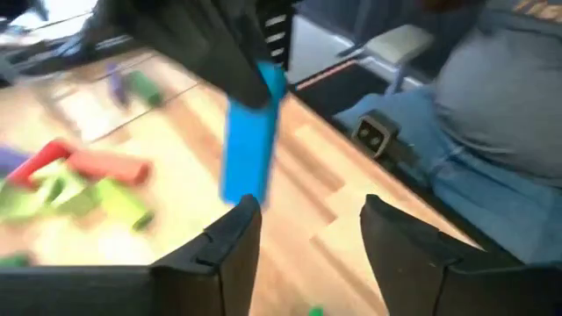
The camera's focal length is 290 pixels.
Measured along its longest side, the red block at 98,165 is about 9 centimetres.
